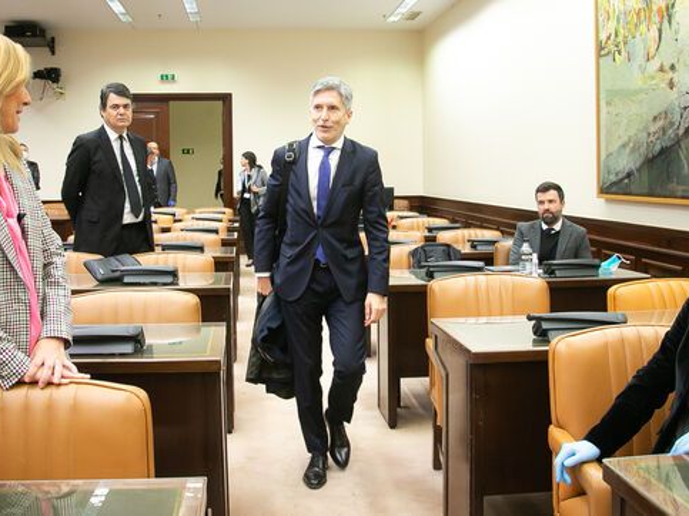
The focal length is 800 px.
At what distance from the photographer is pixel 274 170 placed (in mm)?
3077

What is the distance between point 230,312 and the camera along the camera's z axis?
3.63 metres

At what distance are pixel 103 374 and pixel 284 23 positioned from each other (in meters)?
10.1

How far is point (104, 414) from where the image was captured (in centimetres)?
155

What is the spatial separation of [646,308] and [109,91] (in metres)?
2.75

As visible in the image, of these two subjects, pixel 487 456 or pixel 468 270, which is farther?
pixel 468 270

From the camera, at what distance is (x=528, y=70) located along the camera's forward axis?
754cm

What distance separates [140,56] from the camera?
39.1 ft

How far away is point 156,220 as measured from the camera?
7.96 meters

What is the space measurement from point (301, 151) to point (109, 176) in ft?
4.78

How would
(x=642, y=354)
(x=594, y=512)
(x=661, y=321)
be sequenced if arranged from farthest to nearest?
(x=661, y=321)
(x=642, y=354)
(x=594, y=512)

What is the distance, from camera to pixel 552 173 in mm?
7101

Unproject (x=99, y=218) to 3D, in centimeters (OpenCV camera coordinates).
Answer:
(-127, -20, 412)

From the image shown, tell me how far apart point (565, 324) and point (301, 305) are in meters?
1.05

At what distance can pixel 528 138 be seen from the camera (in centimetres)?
763

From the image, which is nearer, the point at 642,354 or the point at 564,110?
the point at 642,354

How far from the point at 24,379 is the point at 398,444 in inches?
92.9

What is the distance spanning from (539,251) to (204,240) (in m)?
2.22

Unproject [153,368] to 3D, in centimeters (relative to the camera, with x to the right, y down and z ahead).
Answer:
(-50, 29, 209)

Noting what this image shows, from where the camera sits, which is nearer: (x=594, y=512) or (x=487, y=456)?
(x=594, y=512)

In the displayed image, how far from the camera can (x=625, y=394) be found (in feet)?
6.03

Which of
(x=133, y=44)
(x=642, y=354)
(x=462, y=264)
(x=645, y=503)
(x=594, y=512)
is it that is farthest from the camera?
(x=133, y=44)

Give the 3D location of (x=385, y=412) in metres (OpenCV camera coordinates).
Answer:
(0.21, 0.79, 4.04)
